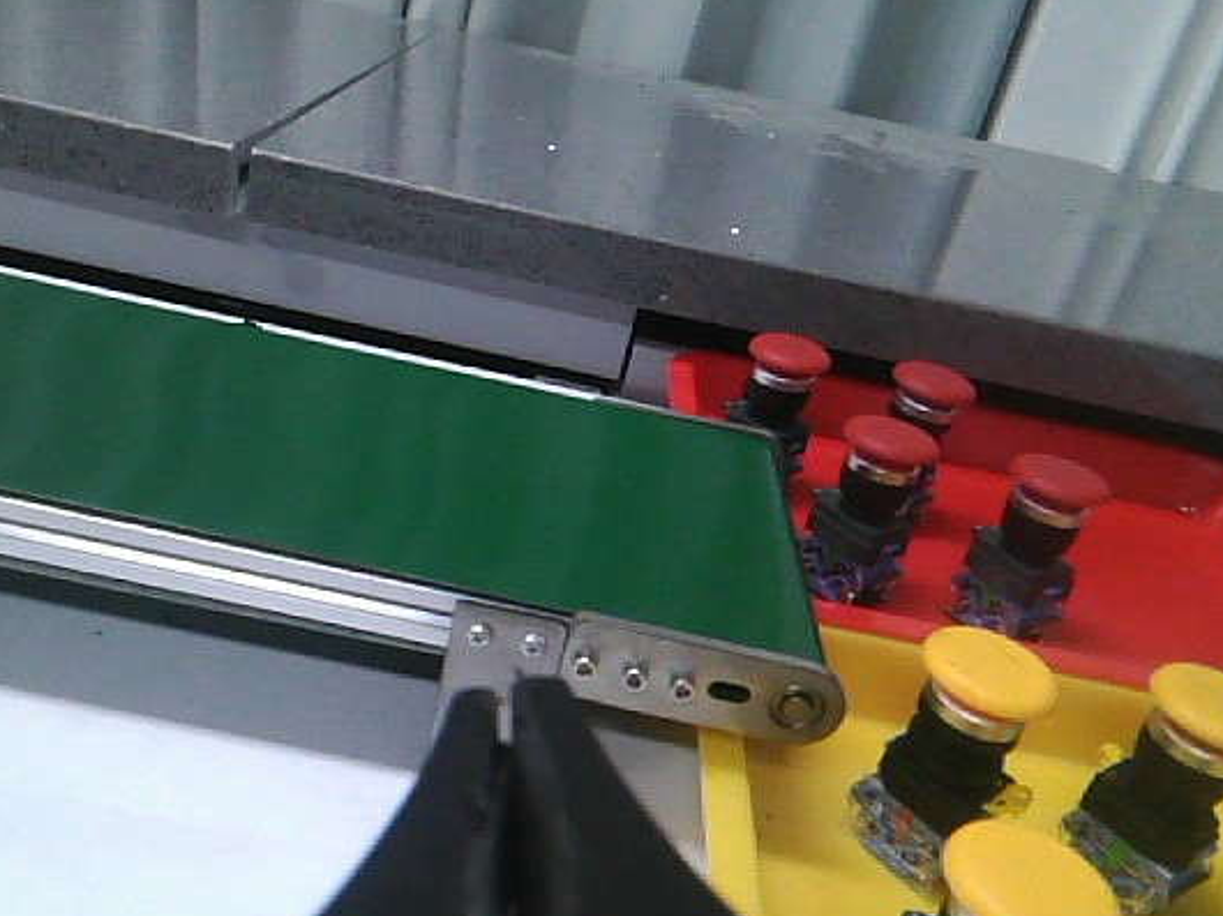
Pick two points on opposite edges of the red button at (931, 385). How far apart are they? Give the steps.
Physical span ≈ 3.5 cm
Edge pixels: (895, 367), (968, 403)
Span in pixels = √((968 − 895)² + (403 − 367)²) = 81 px
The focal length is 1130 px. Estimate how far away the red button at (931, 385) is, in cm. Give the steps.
Depth = focal length × physical span / span in pixels = 1130 × 3.5 / 81 = 48.8 cm
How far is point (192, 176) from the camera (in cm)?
60.5
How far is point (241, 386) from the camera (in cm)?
41.3
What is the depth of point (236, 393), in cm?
40.8
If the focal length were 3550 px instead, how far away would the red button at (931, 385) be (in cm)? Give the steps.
Depth = focal length × physical span / span in pixels = 3550 × 3.5 / 81 = 153.4 cm
